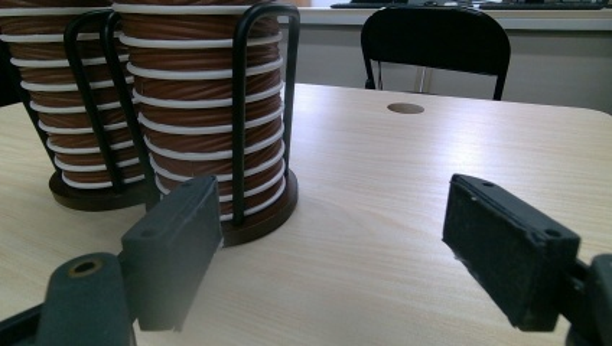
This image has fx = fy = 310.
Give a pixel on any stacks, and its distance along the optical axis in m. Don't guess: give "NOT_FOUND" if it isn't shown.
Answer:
(210, 144), 0.170 m
